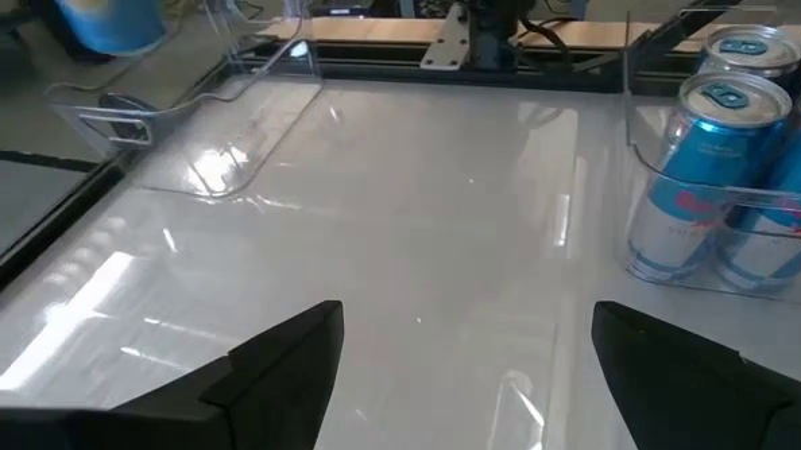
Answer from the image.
Q1. If a robot used the blue can located at (117, 26)'s position as its estimate of where the silver can located at (753, 49) is, which way would that estimate be off in the image, right or left?
A1. Left

Q2. Does the silver can located at (753, 49) sit sideways between the blue can located at (117, 26) and the image's left edge?
A2. No

